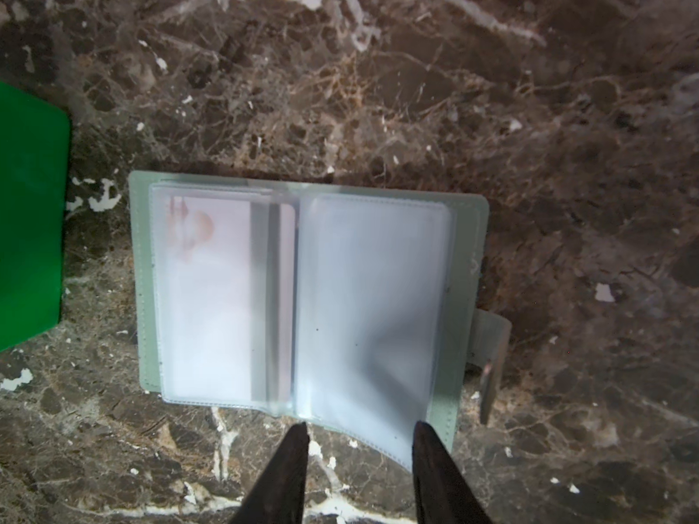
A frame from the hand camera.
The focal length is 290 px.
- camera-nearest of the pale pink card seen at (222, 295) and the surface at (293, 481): surface at (293, 481)
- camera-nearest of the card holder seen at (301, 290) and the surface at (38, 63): card holder seen at (301, 290)
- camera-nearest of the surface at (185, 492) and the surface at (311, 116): surface at (311, 116)
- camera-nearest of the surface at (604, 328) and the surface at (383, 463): surface at (604, 328)
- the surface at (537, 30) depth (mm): 105
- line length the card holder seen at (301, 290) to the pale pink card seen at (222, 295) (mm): 37
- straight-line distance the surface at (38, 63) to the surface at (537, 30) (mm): 231
